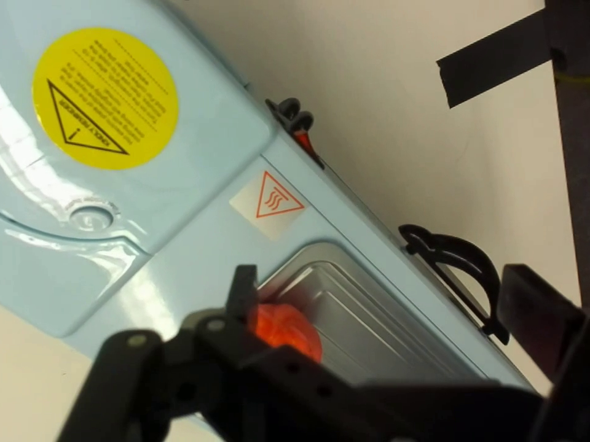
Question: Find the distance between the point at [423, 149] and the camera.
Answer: ~18.6 inches

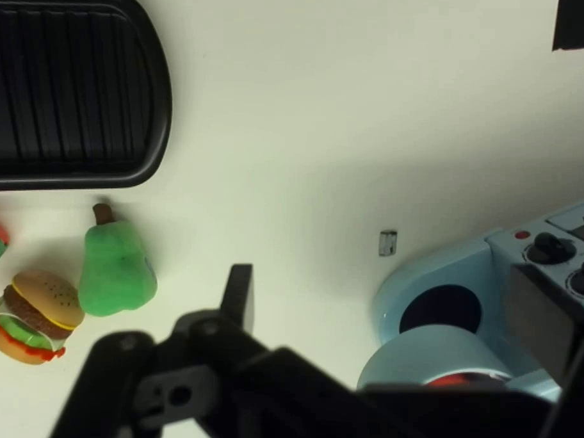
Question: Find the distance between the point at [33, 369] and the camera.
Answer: ~18.6 inches

